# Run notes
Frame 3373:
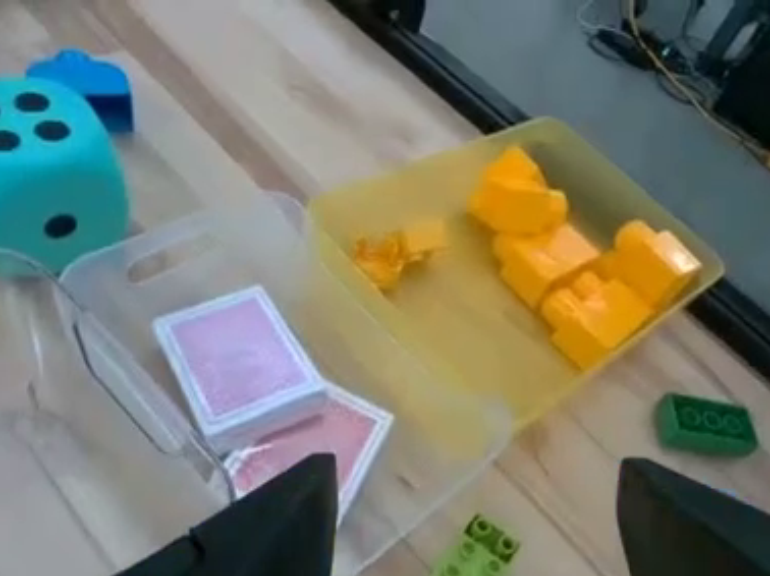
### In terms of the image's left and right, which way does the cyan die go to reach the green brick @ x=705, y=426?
right

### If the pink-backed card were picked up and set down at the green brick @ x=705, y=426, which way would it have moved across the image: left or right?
right

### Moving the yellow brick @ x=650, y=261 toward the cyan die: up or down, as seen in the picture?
up

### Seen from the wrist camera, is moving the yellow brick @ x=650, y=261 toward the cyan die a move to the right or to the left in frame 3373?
left

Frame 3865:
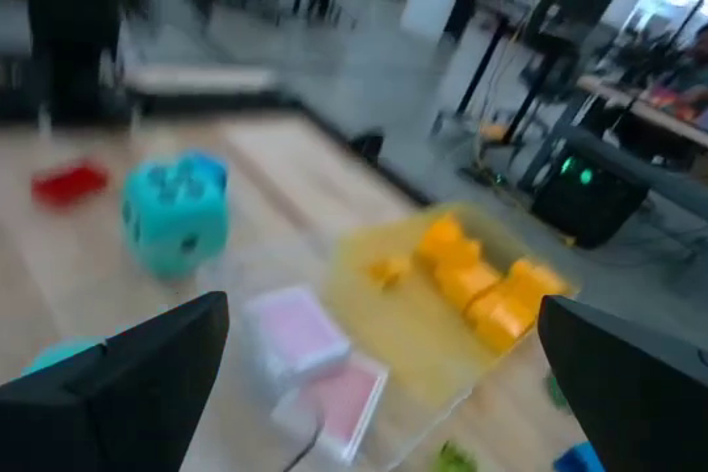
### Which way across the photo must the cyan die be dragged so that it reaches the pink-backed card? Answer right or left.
right

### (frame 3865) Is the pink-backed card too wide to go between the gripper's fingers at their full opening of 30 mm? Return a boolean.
true

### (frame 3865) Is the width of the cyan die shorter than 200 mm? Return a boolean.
true

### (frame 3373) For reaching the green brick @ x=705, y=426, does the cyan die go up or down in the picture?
down

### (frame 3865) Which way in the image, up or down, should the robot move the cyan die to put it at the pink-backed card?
down

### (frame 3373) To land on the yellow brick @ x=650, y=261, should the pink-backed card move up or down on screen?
up

